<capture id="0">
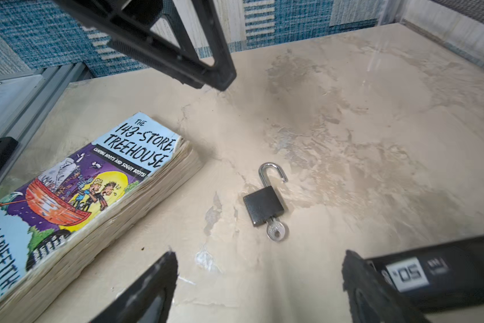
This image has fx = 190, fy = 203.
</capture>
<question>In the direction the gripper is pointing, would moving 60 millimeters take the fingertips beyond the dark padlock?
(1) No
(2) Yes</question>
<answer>(1)</answer>
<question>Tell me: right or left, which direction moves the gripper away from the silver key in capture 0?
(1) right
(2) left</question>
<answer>(2)</answer>
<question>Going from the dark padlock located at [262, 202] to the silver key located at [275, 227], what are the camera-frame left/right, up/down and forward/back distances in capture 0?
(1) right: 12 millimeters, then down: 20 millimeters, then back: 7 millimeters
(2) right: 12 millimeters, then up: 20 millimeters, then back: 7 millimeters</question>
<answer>(1)</answer>
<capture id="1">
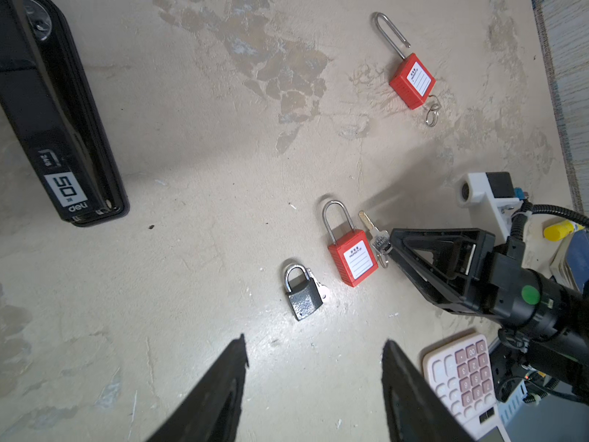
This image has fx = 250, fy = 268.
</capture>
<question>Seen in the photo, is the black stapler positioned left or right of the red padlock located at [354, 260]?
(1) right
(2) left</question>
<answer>(2)</answer>
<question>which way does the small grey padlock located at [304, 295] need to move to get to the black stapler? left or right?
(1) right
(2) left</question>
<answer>(2)</answer>
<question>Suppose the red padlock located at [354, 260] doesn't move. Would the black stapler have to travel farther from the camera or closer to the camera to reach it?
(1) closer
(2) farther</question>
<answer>(2)</answer>
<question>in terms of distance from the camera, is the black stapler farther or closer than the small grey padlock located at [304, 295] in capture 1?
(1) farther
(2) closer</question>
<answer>(2)</answer>
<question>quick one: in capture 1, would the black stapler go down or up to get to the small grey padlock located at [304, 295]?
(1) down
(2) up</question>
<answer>(1)</answer>
